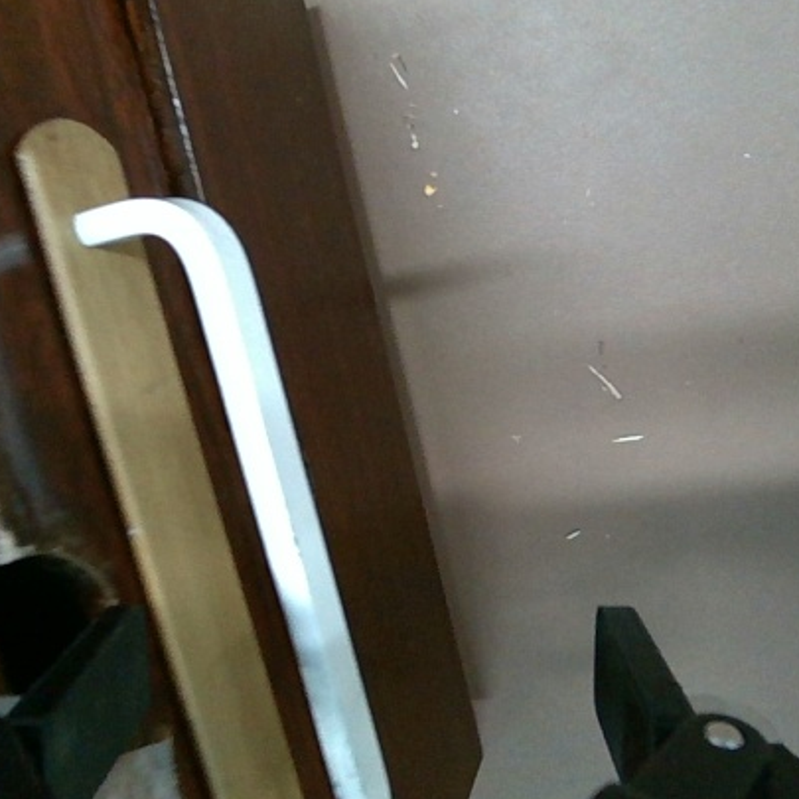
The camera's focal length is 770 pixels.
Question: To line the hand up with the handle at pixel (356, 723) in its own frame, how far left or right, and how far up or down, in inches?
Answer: Left by 0.2 in, down by 1.1 in

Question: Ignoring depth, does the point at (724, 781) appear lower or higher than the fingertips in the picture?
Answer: Lower

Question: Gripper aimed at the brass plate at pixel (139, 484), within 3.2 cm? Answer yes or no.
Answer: No

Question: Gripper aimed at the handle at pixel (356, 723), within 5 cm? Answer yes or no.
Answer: Yes

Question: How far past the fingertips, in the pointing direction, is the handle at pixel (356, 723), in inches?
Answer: 0.3 in

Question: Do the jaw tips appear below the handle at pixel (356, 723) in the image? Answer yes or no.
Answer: No

